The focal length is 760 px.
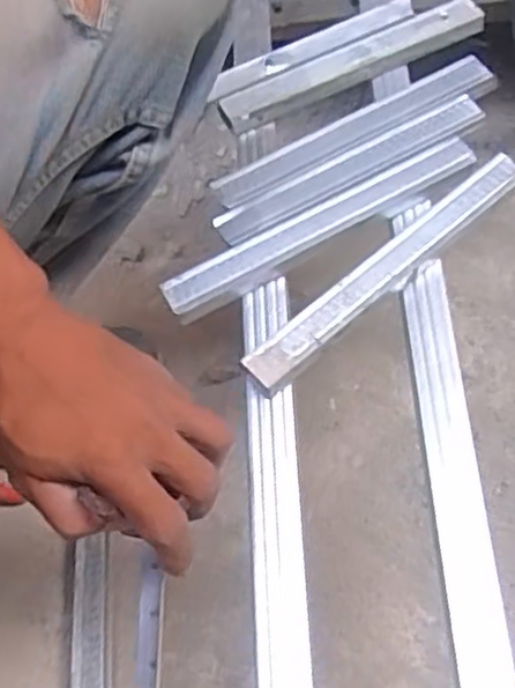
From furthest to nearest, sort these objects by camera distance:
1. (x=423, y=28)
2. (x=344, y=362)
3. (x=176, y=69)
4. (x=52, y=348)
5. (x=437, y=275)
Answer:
1. (x=344, y=362)
2. (x=423, y=28)
3. (x=437, y=275)
4. (x=176, y=69)
5. (x=52, y=348)

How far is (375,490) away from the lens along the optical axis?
598 millimetres

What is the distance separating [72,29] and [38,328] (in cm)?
14.1

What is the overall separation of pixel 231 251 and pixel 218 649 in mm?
275

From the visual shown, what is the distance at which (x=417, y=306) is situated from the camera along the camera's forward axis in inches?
19.25

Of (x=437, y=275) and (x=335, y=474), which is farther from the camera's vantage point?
(x=335, y=474)

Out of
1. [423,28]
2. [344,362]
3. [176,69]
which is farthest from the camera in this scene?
[344,362]

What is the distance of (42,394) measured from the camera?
1.143 feet

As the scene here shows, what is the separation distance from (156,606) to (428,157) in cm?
34.2

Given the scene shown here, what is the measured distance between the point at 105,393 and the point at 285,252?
18.8cm

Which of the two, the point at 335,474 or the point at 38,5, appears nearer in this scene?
the point at 38,5

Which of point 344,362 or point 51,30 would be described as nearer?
point 51,30

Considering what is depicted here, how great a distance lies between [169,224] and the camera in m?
0.758

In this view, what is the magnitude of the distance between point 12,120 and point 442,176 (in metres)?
0.274

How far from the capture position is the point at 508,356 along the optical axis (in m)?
0.655

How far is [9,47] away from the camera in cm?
39.3

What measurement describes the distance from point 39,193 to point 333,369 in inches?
12.11

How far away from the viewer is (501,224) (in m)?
0.710

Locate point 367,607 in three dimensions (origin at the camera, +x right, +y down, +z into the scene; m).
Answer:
(0.083, 0.196, 0.544)

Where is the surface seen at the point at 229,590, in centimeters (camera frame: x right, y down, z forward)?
(-1.9, 17.9, 54.3)

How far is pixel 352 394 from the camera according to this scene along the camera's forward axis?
63.9cm

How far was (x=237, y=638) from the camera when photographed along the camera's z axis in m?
0.527

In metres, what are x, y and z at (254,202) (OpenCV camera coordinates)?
(0.000, -0.094, 0.523)
